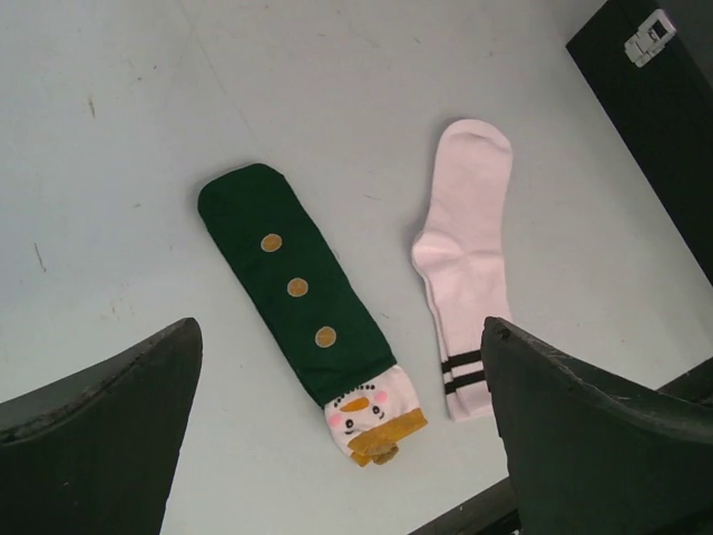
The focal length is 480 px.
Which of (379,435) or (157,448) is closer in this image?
(157,448)

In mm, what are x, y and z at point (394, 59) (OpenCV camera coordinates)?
(40, -219, 504)

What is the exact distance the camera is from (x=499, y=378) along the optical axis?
0.132 m

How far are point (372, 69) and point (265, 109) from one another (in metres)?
0.123

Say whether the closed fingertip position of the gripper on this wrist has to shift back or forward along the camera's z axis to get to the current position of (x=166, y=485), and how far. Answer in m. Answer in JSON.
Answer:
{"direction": "back", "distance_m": 0.031}

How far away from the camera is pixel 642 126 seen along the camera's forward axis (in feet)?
1.729

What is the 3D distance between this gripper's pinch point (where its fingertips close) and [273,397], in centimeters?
25.9

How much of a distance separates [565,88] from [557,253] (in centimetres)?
20.4

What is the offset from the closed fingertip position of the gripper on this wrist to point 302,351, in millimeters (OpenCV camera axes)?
(-39, 49, 234)

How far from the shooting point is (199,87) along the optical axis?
0.441m

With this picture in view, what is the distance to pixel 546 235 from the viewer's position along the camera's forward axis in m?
0.492

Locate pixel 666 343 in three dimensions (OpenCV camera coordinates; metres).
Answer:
(0.318, 0.079, 0.495)

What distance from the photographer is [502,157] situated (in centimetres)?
49.0

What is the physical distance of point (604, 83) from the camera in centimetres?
54.4

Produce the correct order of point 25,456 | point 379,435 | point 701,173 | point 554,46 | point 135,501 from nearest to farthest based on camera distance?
point 25,456
point 135,501
point 379,435
point 701,173
point 554,46

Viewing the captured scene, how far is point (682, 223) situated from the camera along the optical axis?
0.531 meters

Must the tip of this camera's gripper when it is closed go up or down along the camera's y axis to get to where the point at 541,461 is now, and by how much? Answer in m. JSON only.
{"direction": "down", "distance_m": 0.024}

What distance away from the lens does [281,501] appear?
14.45 inches

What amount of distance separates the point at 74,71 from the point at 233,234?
206 mm

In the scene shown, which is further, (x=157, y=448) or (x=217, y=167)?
(x=217, y=167)

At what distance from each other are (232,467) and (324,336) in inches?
4.85

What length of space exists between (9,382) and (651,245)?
2.007ft

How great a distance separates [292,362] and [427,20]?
400 millimetres

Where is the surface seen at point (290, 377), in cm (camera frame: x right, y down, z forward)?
(-5.5, 9.0, 39.2)

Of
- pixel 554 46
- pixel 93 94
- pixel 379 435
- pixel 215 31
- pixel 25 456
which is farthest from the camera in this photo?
pixel 554 46

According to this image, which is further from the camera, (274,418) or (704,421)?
(274,418)

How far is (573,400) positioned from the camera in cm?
9.0
